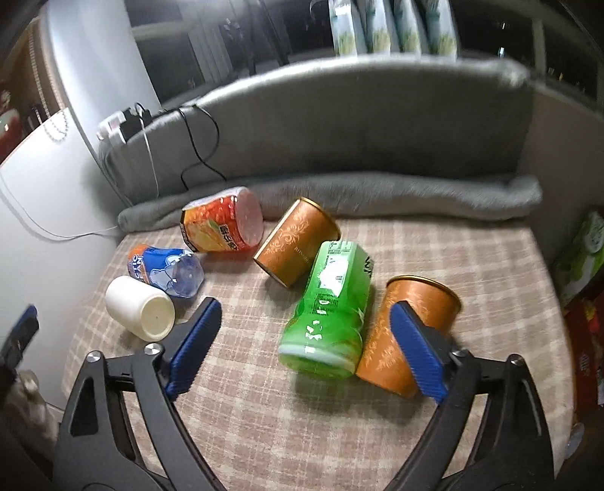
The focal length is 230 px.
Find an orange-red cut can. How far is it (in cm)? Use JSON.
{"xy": [288, 253], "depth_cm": 23.4}
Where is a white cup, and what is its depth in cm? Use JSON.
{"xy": [139, 306], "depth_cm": 21.3}
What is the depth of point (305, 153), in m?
0.316
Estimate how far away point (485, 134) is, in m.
0.218
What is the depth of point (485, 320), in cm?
16.6
